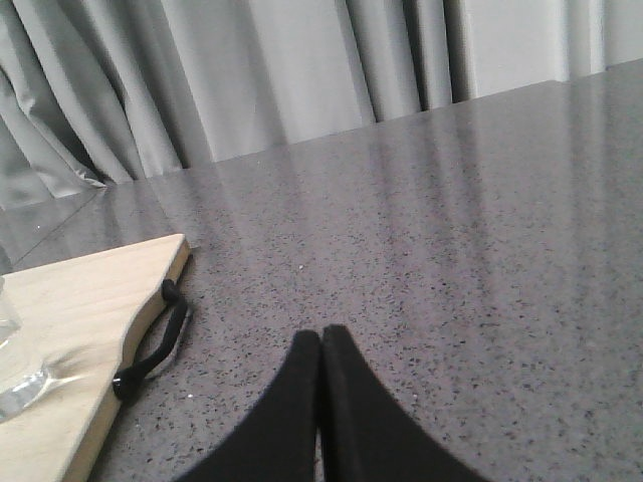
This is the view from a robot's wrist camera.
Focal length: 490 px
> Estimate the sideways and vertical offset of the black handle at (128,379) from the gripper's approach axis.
Left by 4.1 inches / down by 3.7 inches.
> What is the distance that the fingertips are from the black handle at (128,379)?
7.3 inches.
